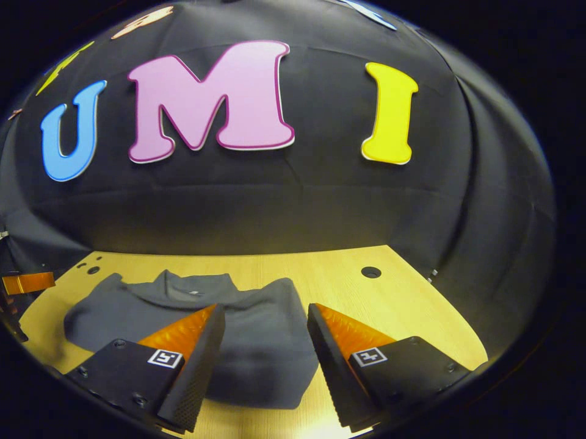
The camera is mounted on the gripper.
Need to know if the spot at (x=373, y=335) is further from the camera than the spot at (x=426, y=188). no
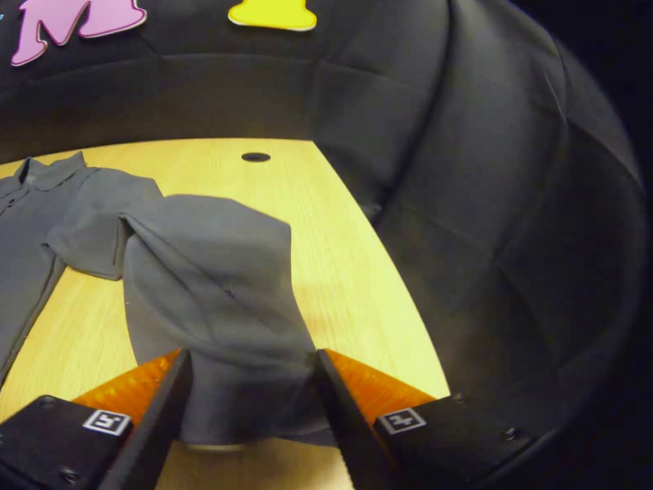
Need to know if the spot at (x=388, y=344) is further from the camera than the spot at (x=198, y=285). yes
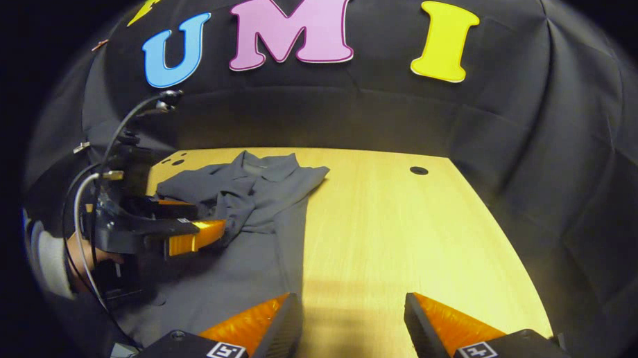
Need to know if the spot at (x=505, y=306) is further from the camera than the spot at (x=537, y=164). no
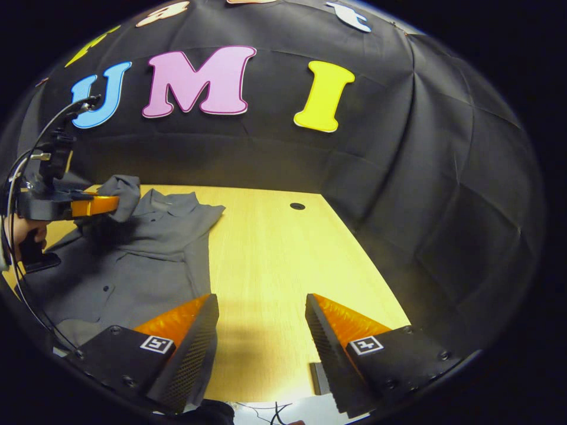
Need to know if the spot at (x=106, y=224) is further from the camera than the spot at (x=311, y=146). no
